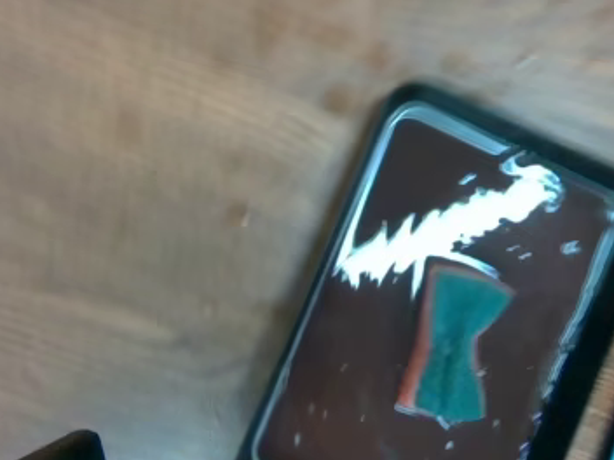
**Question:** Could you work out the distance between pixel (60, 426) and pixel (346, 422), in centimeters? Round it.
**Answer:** Roughly 18 centimeters

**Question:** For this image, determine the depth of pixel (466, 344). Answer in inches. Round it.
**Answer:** Roughly 13 inches

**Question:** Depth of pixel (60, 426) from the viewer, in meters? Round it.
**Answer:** Roughly 0.37 meters

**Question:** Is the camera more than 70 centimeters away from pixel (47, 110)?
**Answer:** No

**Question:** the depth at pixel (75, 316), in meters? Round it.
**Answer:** Roughly 0.37 meters

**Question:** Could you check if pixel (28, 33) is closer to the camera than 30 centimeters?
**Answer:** No

